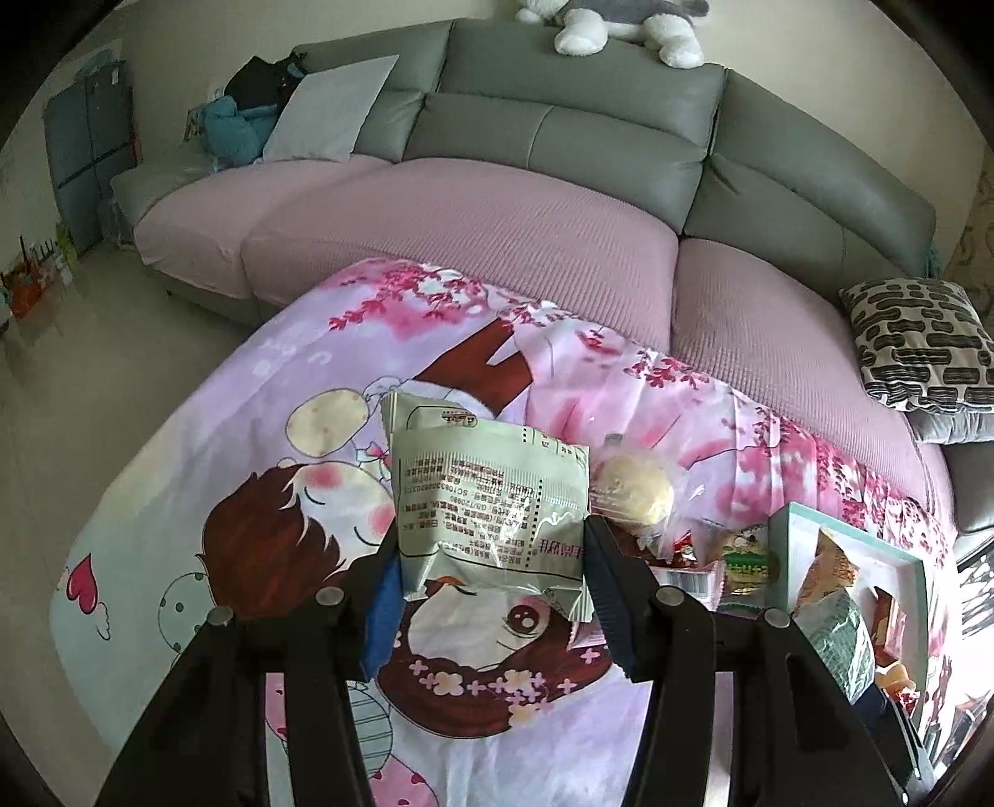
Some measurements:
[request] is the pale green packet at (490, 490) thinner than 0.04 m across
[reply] no
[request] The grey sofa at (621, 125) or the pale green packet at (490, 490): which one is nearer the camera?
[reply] pale green packet
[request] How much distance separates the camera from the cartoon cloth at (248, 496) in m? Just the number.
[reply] 0.230
